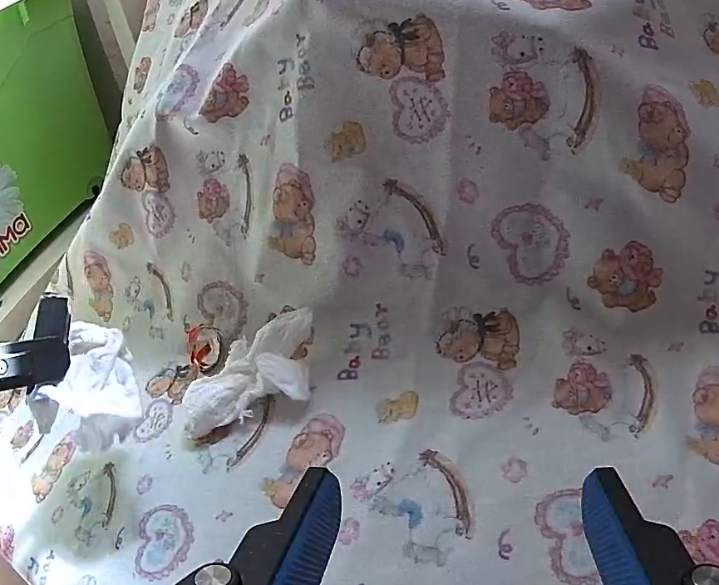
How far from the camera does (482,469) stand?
0.17 m

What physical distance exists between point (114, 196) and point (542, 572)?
29.8 cm

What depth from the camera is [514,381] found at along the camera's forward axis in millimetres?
200

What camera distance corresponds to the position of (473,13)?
7.03 inches

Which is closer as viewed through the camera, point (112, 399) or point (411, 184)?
point (112, 399)

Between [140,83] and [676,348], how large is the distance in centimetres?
43.8

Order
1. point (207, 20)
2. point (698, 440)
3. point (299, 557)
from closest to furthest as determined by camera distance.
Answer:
point (299, 557) → point (698, 440) → point (207, 20)

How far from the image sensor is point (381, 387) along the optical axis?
0.727 ft

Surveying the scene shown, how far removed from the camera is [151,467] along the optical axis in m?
0.23

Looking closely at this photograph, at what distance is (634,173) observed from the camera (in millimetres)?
177

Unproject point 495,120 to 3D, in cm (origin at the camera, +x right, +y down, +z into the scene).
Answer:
(5.2, -7.1, 19.4)

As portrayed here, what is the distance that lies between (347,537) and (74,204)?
1.673 feet

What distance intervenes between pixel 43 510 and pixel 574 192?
30.9 centimetres

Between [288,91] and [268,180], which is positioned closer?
[288,91]

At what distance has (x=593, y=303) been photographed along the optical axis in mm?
204

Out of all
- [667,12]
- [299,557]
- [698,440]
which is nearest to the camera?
[299,557]

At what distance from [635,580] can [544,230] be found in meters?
0.16

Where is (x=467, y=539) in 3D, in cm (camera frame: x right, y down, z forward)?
(3.4, 8.3, 15.4)

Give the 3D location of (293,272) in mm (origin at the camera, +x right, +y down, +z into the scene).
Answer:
(-33, -10, 256)

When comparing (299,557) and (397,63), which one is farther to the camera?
(397,63)

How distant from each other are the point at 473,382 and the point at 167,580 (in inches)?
6.07

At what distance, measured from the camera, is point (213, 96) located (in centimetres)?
24.4

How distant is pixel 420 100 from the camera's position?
0.664 feet
